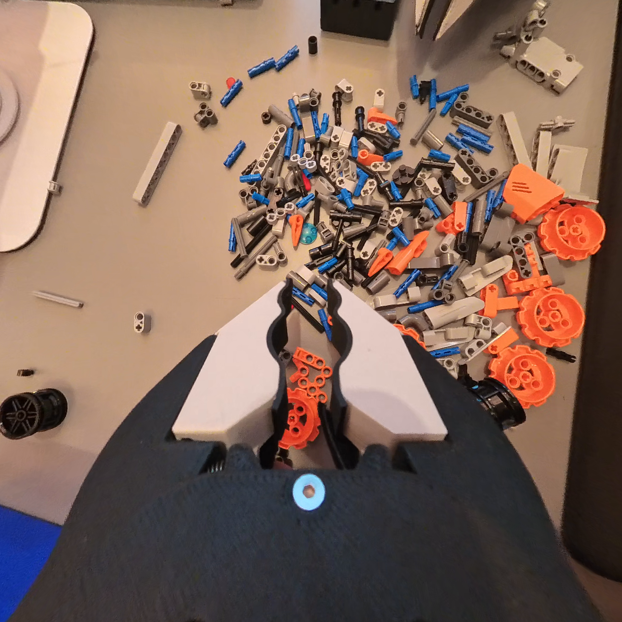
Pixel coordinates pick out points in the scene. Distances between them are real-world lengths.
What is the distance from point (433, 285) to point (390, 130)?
12.4 centimetres

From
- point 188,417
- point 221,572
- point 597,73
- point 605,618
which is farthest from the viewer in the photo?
point 597,73

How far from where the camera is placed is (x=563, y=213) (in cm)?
18.2

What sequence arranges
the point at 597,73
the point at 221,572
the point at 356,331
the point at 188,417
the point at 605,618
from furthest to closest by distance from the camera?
the point at 597,73
the point at 605,618
the point at 356,331
the point at 188,417
the point at 221,572

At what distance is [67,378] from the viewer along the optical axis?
7.80 inches

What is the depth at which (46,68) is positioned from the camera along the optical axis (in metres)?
0.22

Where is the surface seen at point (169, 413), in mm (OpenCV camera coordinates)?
(-37, 26, 68)

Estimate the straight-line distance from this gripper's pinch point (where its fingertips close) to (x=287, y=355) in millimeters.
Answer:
62

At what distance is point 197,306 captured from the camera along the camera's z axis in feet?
0.65

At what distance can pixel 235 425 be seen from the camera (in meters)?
0.06

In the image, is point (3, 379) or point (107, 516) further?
point (3, 379)

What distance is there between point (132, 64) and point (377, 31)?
0.679ft

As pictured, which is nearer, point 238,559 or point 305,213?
point 238,559

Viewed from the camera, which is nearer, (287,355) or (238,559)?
(238,559)

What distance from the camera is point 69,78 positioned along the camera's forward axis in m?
0.22

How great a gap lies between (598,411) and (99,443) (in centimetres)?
33.9

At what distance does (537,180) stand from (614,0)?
180mm

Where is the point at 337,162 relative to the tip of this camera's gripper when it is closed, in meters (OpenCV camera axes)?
(0.019, -0.096, 0.044)

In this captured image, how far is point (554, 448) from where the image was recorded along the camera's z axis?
0.17 m

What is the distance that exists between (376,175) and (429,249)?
0.07 meters

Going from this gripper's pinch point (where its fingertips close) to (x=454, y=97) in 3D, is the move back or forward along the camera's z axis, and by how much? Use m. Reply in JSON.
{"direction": "forward", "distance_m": 0.047}

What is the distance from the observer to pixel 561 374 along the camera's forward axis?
17.8 centimetres

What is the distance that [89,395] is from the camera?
0.20 metres

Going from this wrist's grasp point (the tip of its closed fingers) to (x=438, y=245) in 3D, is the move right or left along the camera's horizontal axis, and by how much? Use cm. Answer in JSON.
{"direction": "right", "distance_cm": 9.4}

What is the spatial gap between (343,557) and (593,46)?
36.2 cm

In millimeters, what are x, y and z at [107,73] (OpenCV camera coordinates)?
(-175, -204, 224)

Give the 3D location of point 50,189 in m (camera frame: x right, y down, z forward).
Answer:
(-0.208, -0.097, 0.208)
